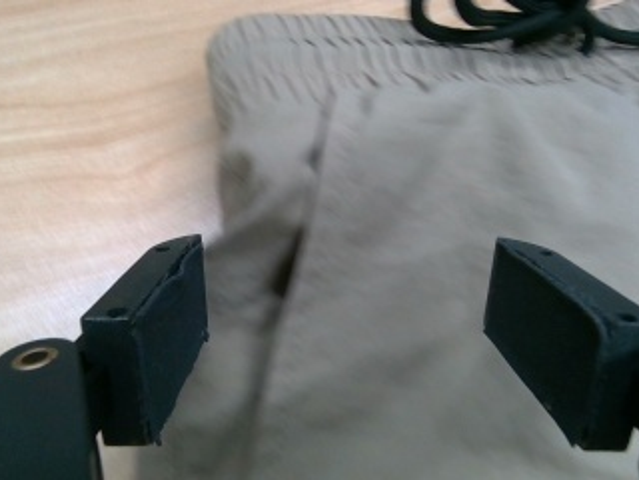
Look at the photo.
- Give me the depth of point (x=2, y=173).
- Approximately 13.4 centimeters.
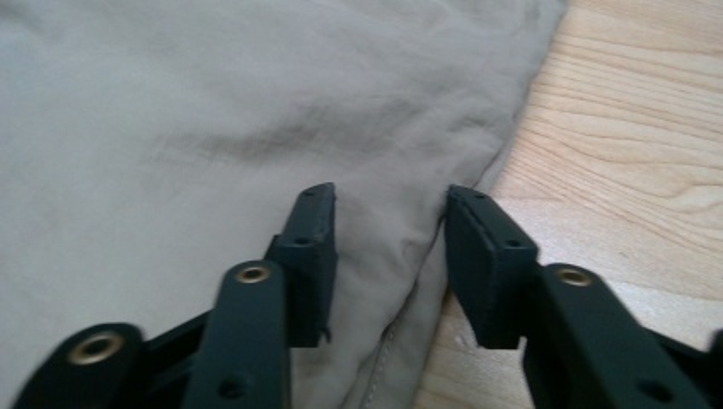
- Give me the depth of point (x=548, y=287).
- Approximately 6.5 centimeters.
